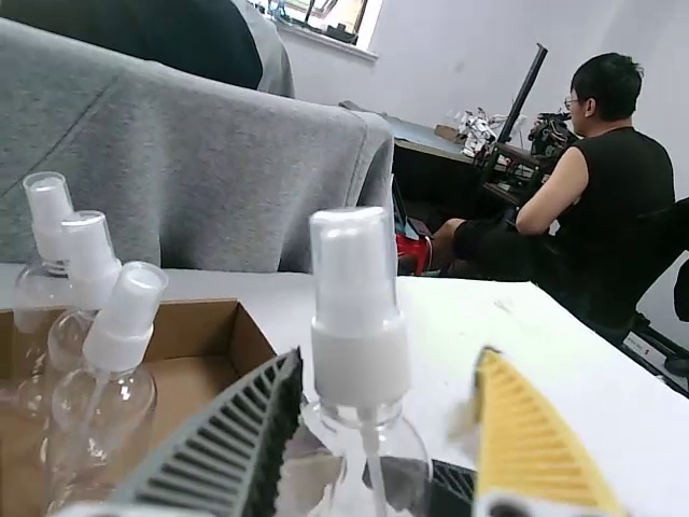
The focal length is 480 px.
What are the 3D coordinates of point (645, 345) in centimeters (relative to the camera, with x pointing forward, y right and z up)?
(220.6, 135.7, -38.0)

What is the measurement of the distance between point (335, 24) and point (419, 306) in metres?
2.125

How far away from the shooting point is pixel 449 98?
2.828 m

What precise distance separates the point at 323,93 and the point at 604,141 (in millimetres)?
1600

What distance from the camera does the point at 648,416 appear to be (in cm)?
58.0

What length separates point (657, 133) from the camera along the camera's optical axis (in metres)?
2.515

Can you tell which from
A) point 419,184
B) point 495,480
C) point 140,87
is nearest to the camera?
point 495,480

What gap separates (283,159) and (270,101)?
0.203 ft

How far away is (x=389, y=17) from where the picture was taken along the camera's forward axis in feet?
8.246

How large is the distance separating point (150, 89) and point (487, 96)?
2802 millimetres

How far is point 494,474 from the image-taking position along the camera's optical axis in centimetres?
8.5

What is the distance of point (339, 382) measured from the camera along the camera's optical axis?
118mm

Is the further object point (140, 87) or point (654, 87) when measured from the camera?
point (654, 87)

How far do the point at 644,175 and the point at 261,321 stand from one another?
1.269 m

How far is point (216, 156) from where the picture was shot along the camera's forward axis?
0.475 meters

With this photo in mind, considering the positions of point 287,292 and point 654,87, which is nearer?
point 287,292

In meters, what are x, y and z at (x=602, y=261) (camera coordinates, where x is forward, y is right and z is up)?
(1.412, 0.743, 0.000)

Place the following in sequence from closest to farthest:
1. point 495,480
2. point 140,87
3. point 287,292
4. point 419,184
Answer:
point 495,480 < point 140,87 < point 287,292 < point 419,184

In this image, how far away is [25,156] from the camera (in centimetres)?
40.3

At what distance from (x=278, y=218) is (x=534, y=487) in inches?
18.89

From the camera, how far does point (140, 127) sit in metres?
0.424

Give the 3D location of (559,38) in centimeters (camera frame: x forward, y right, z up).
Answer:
(283.7, 124.4, 129.5)

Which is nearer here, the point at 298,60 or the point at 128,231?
the point at 128,231
